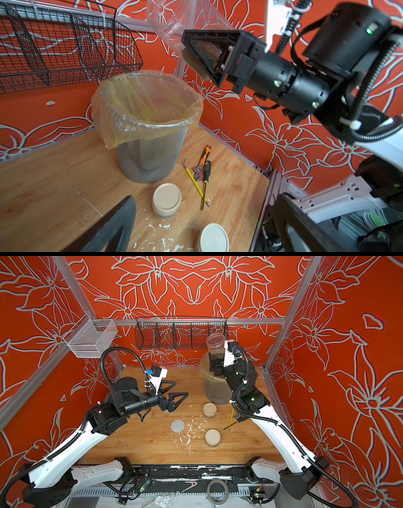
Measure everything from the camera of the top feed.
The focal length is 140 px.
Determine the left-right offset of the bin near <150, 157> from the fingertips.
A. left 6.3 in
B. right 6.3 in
A.
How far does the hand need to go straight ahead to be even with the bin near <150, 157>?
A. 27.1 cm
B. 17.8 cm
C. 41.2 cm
A.
